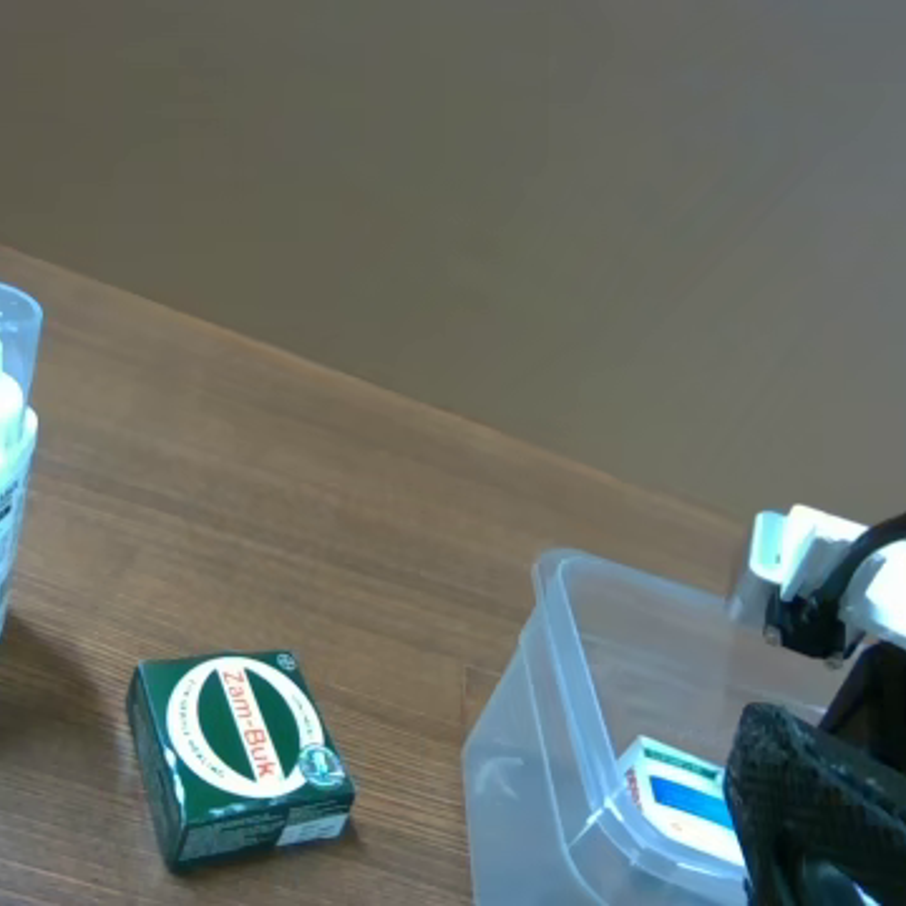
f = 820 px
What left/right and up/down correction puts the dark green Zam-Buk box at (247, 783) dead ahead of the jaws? 2.9cm left; 13.6cm down.
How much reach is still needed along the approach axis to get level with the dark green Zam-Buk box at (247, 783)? 11.6cm.
